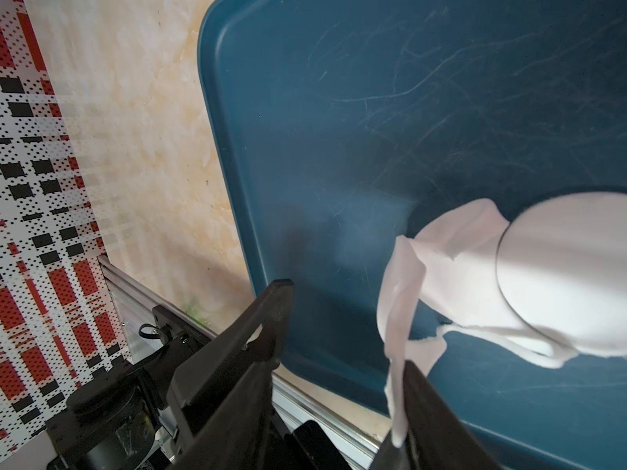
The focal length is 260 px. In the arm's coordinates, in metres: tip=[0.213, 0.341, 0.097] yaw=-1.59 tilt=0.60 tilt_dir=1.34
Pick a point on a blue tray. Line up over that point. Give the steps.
Blue tray: at (358, 123)
Where the gripper would land: (405, 282)
Gap right in the image ≈ -0.034 m
Gap up in the image ≈ 0.084 m
Image right, in the arm's axes = (cos(yaw), sin(yaw)) = (cos(-1.59), sin(-1.59)) = (-0.019, -1.000)
Image up, in the arm's axes = (-sin(yaw), cos(yaw)) = (1.000, -0.019)
Move = gap right * image right + gap up * image up = -0.034 * (-0.019, -1.000) + 0.084 * (1.000, -0.019) = (0.085, 0.032) m
Target = tip + move = (0.213, 0.341) + (0.085, 0.032) = (0.298, 0.373) m
Distance to move = sqrt(0.085^2 + 0.032^2) = 0.091 m
Lined up before the move (within 0.02 m)? 0.091 >= 0.02, so no
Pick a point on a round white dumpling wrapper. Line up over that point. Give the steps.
Round white dumpling wrapper: at (603, 278)
Where the gripper would land: (405, 282)
Gap right in the image ≈ 0.078 m
Gap up in the image ≈ 0.029 m
Image right, in the arm's axes = (cos(yaw), sin(yaw)) = (cos(-1.59), sin(-1.59)) = (-0.019, -1.000)
Image up, in the arm's axes = (-sin(yaw), cos(yaw)) = (1.000, -0.019)
Move = gap right * image right + gap up * image up = 0.078 * (-0.019, -1.000) + 0.029 * (1.000, -0.019) = (0.028, -0.079) m
Target = tip + move = (0.213, 0.341) + (0.028, -0.079) = (0.241, 0.262) m
Distance to move = sqrt(0.028^2 + (-0.079)^2) = 0.084 m
Lined up before the move (within 0.02 m)? 0.084 >= 0.02, so no
